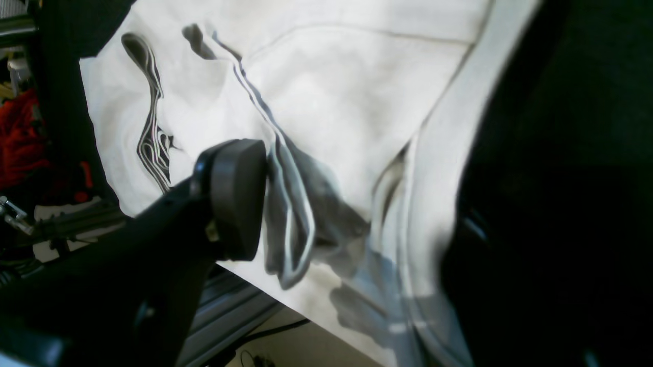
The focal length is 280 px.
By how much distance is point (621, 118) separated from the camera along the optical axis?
60 mm

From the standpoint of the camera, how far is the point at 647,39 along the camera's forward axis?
0.056 m

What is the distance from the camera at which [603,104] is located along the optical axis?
0.062 m

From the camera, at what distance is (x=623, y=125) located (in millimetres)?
60

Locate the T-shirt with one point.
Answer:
[316, 101]

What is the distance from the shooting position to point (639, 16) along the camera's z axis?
57 millimetres

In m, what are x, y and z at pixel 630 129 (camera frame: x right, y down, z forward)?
(0.066, -0.012, 0.060)

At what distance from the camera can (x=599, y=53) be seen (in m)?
0.060

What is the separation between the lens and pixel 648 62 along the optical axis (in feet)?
0.184

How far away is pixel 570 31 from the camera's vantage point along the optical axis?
62 millimetres
